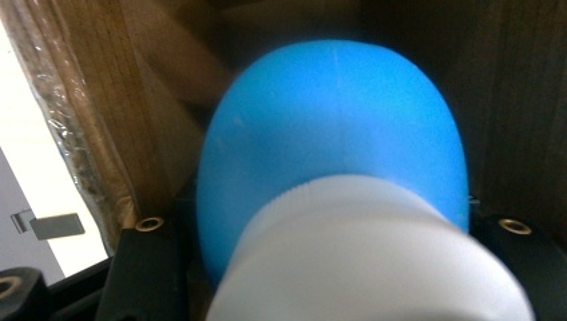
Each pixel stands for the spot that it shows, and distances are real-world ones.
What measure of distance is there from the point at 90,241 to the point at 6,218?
0.266ft

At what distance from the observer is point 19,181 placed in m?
0.251

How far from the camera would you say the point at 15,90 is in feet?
0.734

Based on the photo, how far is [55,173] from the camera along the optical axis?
0.247 meters

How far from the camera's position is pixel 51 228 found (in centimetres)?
26.5

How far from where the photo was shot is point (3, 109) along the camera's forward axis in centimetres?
22.9

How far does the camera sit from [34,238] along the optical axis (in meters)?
0.276

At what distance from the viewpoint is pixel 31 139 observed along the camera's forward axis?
23.7 cm

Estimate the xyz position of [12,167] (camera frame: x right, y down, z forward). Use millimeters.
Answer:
(-232, 6, 247)

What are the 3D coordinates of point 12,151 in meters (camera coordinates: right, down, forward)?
(-0.228, -0.008, 0.242)

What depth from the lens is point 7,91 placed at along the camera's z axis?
0.224m

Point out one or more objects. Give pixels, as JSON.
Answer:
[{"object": "blue bottle", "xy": [334, 134]}]
